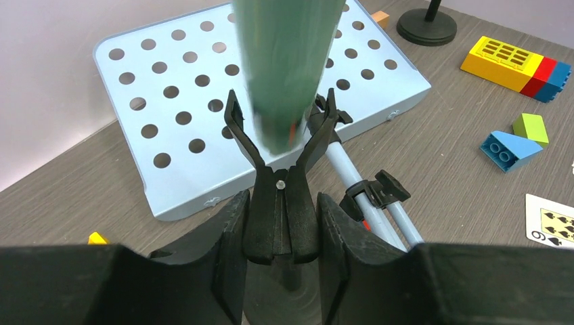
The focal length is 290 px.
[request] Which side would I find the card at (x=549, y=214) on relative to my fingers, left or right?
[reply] Should be right.
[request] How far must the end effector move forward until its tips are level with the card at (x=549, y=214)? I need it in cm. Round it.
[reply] 9 centimeters from the fingertips.
